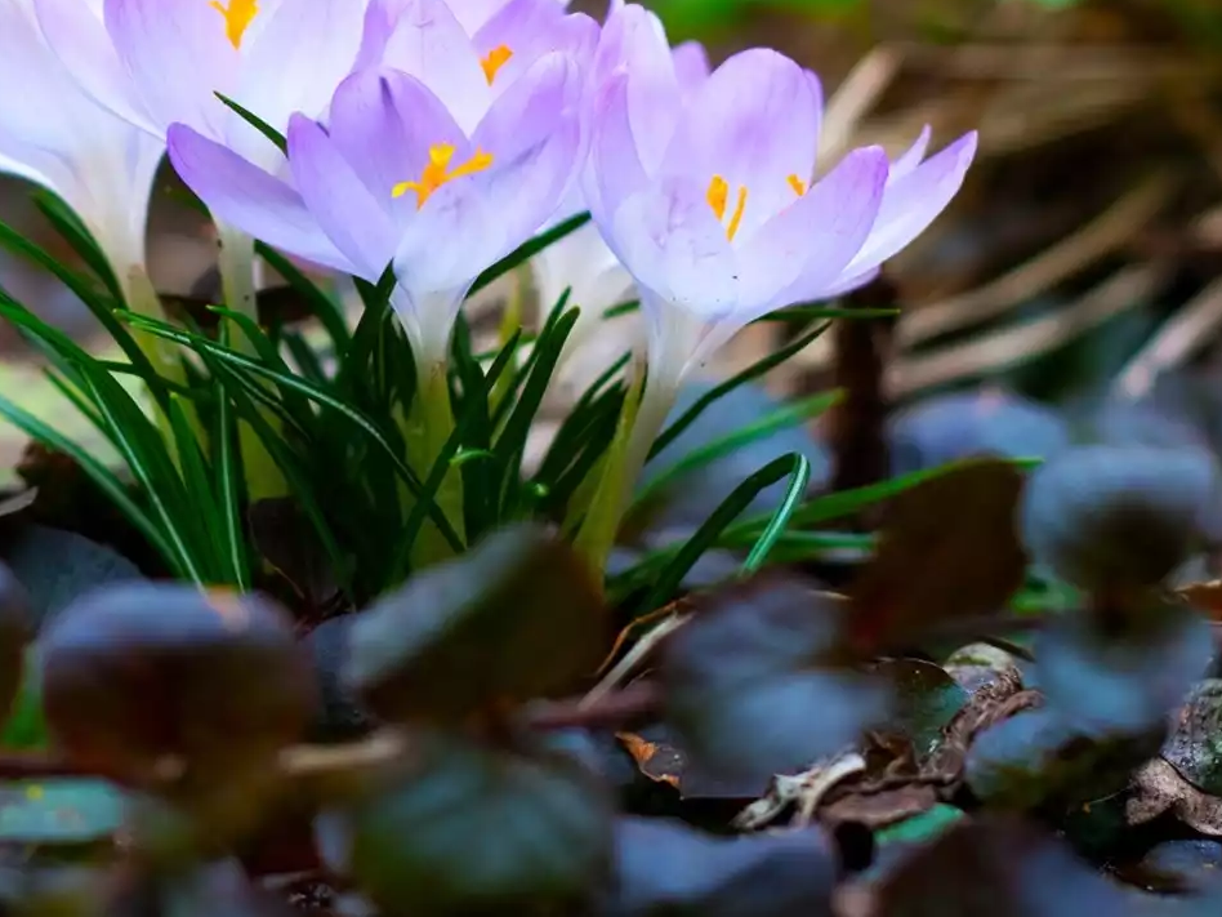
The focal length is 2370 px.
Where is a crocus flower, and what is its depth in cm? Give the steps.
Location: (728, 219)
Edges: (575, 541), (814, 75)
Apparent size = √((814 - 575)² + (541 - 75)²) = 524 px
Physical size ≈ 6.1 cm
Depth = focal length × physical size / apparent size = 2370 × 6.1 / 524 = 27.6 cm
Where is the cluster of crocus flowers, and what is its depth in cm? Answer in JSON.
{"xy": [397, 112], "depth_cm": 26.1}
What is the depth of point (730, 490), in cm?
36.1
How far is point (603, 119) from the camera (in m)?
0.27
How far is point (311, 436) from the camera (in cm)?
30.6
